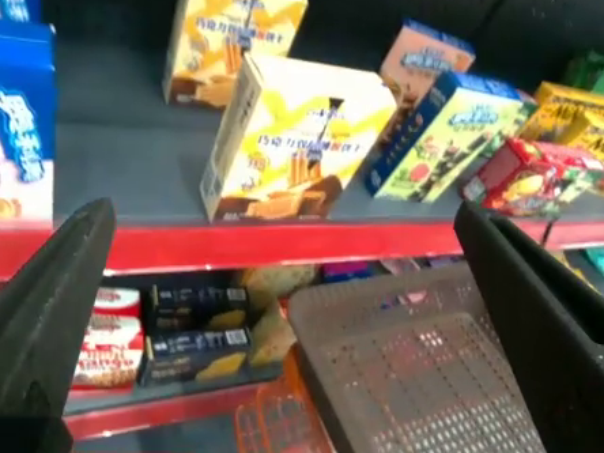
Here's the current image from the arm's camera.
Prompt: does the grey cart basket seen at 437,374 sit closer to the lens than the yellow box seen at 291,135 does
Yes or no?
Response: no

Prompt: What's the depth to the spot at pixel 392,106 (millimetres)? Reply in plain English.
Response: About 341 mm.

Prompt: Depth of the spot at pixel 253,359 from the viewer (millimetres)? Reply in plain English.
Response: The camera is 782 mm from the spot at pixel 253,359.

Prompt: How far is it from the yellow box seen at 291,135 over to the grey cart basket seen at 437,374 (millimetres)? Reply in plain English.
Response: Looks like 378 mm.

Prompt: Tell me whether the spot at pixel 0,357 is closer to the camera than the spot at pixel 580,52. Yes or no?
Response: yes

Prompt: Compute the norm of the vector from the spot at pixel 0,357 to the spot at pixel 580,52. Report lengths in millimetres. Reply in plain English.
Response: roughly 983 mm

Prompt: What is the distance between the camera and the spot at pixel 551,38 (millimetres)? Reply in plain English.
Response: It's 772 mm away.

